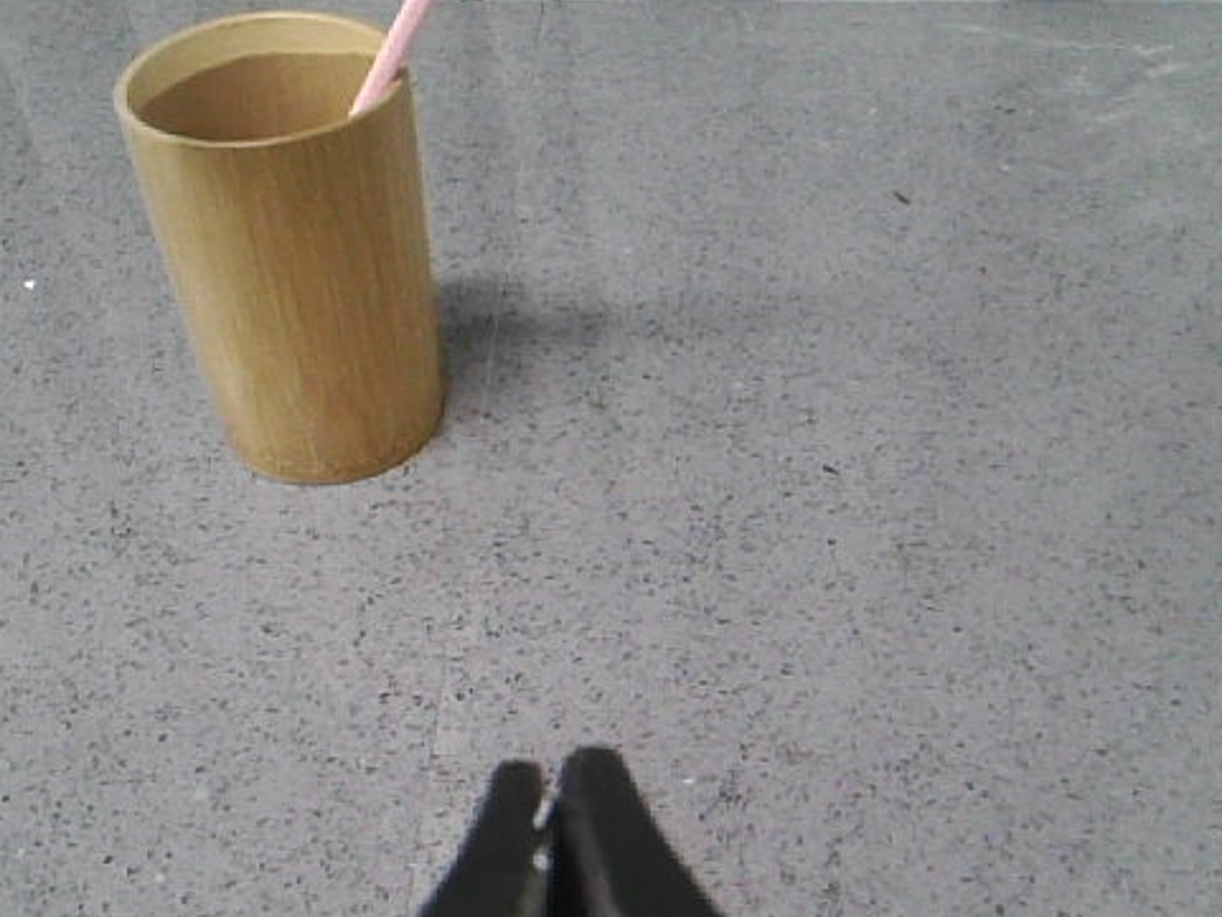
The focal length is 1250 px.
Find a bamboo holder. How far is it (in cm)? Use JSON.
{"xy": [288, 209], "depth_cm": 34.4}
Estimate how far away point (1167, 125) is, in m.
0.575
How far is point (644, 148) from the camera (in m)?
0.573
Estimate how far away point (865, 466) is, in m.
0.427
